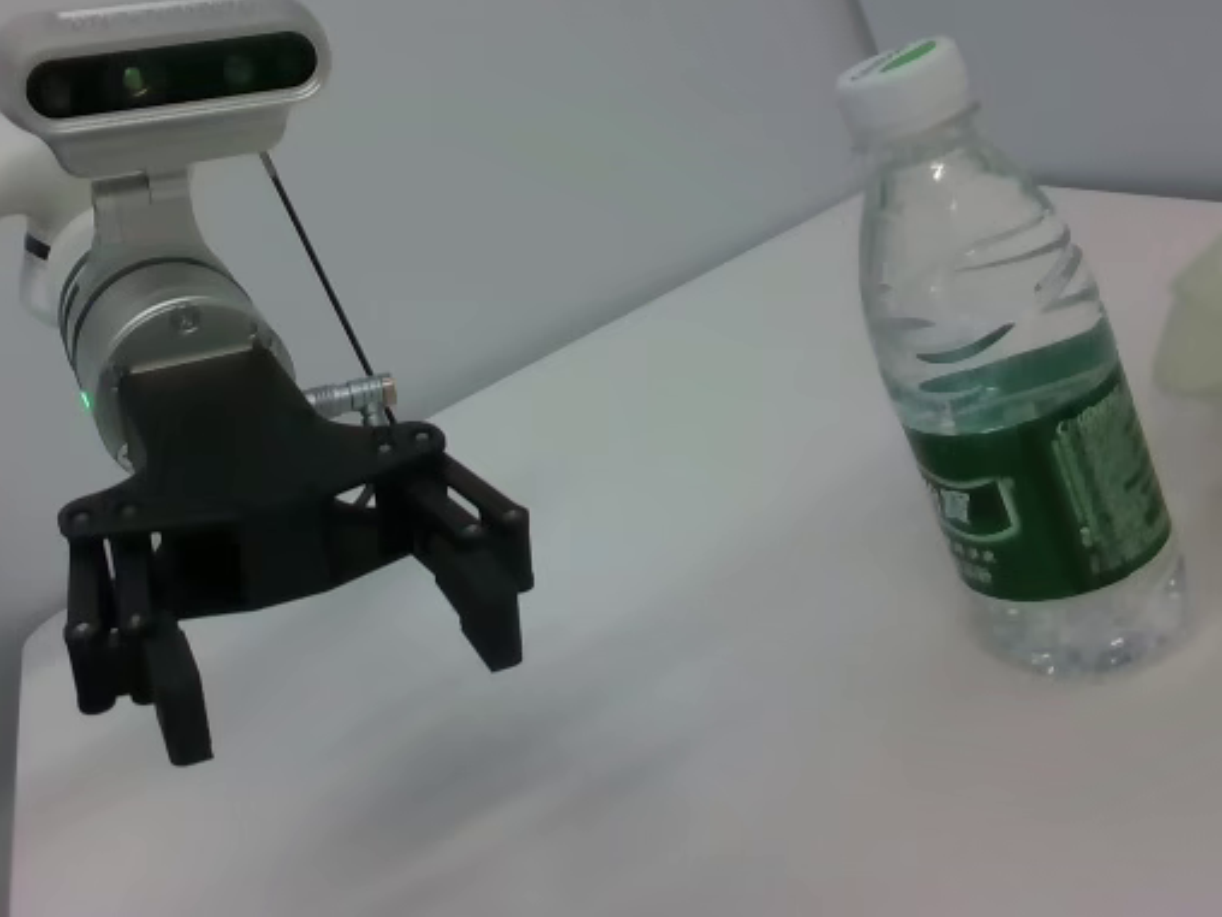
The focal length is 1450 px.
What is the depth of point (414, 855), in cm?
46.4
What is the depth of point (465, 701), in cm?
53.9
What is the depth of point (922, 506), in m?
0.534
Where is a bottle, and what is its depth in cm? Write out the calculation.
Pixel: (987, 321)
Opposite edges: (895, 51), (1101, 670)
Size in the image = sqrt((1101 - 895)**2 + (670 - 51)**2) = 652 px
Physical size ~ 17.9 cm
Distance = focal length * physical size / size in the image = 1450 * 17.9 / 652 = 39.8 cm
